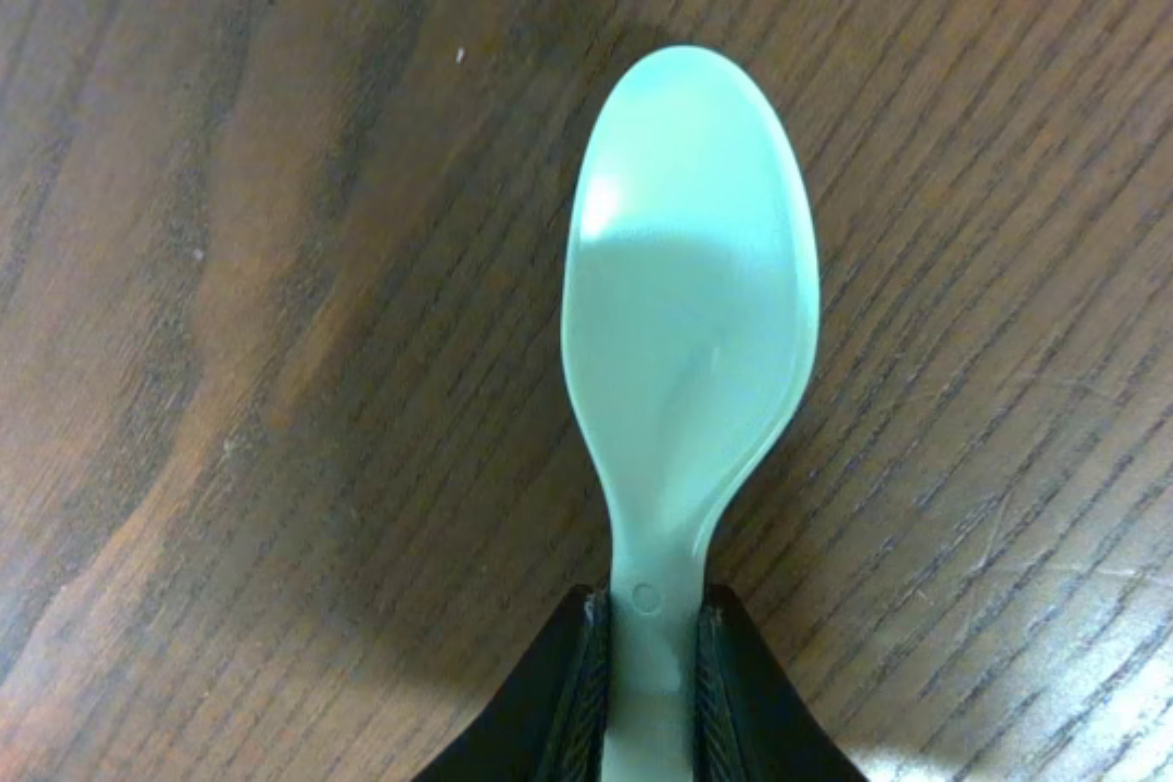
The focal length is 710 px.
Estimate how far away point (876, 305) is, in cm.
9.1
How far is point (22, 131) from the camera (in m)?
0.114
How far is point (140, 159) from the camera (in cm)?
11.0
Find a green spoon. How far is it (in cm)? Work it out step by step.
Pixel: (691, 285)
Opposite edges: (576, 414), (791, 414)
Apparent size = 791 − 576 = 215 px
Actual size ≈ 2.8 cm
Distance = focal length × actual size ÷ apparent size = 710 × 2.8 ÷ 215 = 9.2 cm
